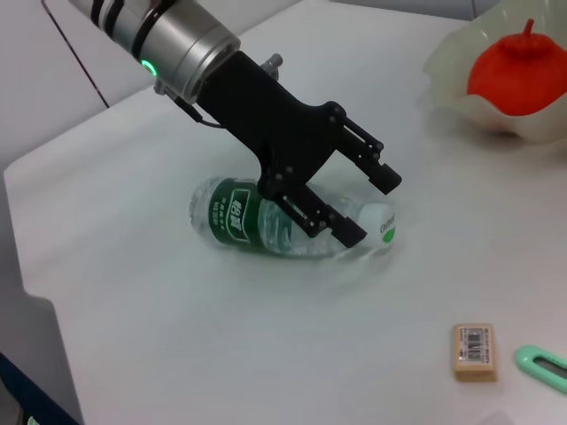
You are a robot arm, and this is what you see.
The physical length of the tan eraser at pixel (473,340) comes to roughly 33 millimeters.
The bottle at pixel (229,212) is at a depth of 417 millimeters.
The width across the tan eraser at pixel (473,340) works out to 22 millimeters.
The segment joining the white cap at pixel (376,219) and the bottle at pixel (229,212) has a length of 116 millimeters.
